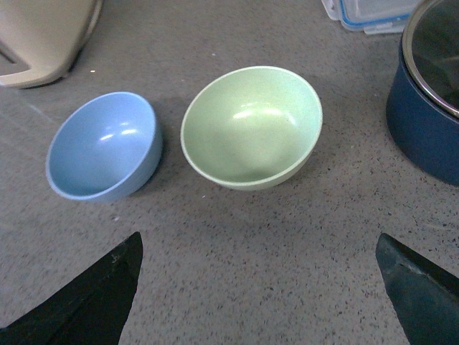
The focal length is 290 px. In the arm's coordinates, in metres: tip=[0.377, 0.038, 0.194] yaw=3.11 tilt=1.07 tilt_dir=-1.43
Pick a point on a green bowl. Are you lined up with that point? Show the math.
Green bowl: at (252, 125)
Spot straight below the gripper: (296, 297)
Gap right in the image: about -0.029 m
Gap up in the image: about 0.177 m
Image right, in the arm's axes = (cos(yaw), sin(yaw)) = (cos(3.11), sin(3.11)) = (-1.000, 0.032)
Image up, in the arm's axes = (-sin(yaw), cos(yaw)) = (-0.032, -1.000)
Move = gap right * image right + gap up * image up = -0.029 * (-1.000, 0.032) + 0.177 * (-0.032, -1.000) = (0.023, -0.178) m
New position = tip + move = (0.377, 0.038) + (0.023, -0.178) = (0.400, -0.140) m
Distance to move = sqrt(0.023^2 + (-0.178)^2) = 0.179 m
Lined up (within 0.02 m)? 0.179 >= 0.02, so no
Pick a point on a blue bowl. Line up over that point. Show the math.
Blue bowl: at (104, 154)
Spot straight below the gripper: (296, 297)
Gap right in the image: about -0.213 m
Gap up in the image: about 0.165 m
Image right, in the arm's axes = (cos(yaw), sin(yaw)) = (cos(3.11), sin(3.11)) = (-1.000, 0.032)
Image up, in the arm's axes = (-sin(yaw), cos(yaw)) = (-0.032, -1.000)
Move = gap right * image right + gap up * image up = -0.213 * (-1.000, 0.032) + 0.165 * (-0.032, -1.000) = (0.208, -0.172) m
New position = tip + move = (0.377, 0.038) + (0.208, -0.172) = (0.585, -0.134) m
Distance to move = sqrt(0.208^2 + (-0.172)^2) = 0.270 m
Already lined up (within 0.02 m)? 0.270 >= 0.02, so no
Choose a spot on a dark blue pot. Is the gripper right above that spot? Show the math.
Dark blue pot: at (424, 131)
Spot straight below the gripper: (296, 297)
Gap right in the image: about 0.115 m
Gap up in the image: about 0.110 m
Image right, in the arm's axes = (cos(yaw), sin(yaw)) = (cos(3.11), sin(3.11)) = (-1.000, 0.032)
Image up, in the arm's axes = (-sin(yaw), cos(yaw)) = (-0.032, -1.000)
Move = gap right * image right + gap up * image up = 0.115 * (-1.000, 0.032) + 0.110 * (-0.032, -1.000) = (-0.119, -0.106) m
New position = tip + move = (0.377, 0.038) + (-0.119, -0.106) = (0.258, -0.068) m
Distance to move = sqrt((-0.119)^2 + (-0.106)^2) = 0.159 m
Lined up (within 0.02 m)? 0.159 >= 0.02, so no
